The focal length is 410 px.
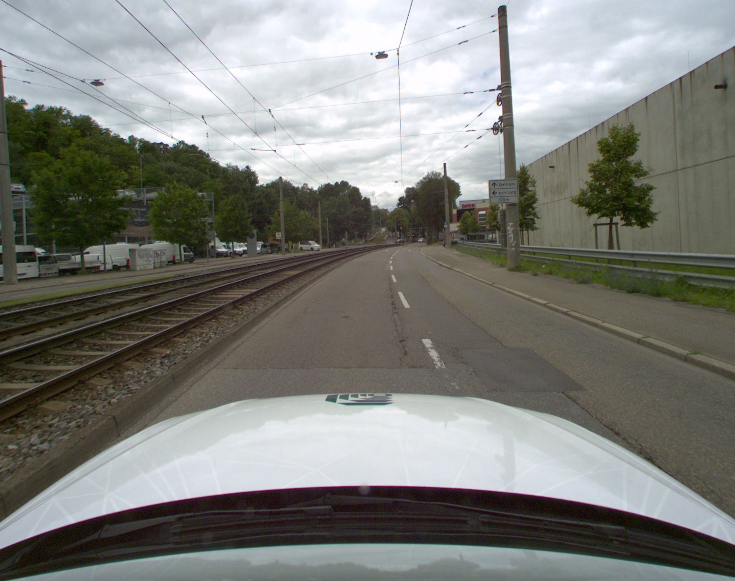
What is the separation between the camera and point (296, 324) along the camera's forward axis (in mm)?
7658

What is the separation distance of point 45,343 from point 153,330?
6.15 ft

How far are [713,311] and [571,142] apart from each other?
2258 centimetres

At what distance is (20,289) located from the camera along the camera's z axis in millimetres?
18253

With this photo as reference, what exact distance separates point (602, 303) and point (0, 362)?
10483 millimetres

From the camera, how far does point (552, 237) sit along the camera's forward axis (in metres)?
31.2

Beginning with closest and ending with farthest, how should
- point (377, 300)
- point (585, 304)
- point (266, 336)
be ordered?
point (266, 336), point (585, 304), point (377, 300)

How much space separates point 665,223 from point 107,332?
21.0 m

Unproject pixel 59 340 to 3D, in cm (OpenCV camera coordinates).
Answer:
(-479, 75, 628)

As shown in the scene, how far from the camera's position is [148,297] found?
38.5 ft

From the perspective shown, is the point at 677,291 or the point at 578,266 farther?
the point at 578,266

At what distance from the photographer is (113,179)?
2679 centimetres

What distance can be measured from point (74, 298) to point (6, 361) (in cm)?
753

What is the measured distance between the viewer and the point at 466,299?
35.1 ft

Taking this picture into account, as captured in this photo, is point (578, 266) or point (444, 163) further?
point (444, 163)

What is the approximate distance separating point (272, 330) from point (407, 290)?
648 centimetres

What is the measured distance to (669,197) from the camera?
17552 millimetres

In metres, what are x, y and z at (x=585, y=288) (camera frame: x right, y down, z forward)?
(5.74, -0.10, 11.04)

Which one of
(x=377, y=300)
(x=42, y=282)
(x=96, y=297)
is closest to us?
(x=377, y=300)

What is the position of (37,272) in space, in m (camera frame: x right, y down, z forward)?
(-20.56, -1.14, 24.57)

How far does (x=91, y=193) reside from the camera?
2492 cm

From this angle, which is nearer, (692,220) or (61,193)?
(692,220)

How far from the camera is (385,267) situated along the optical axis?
75.4 ft
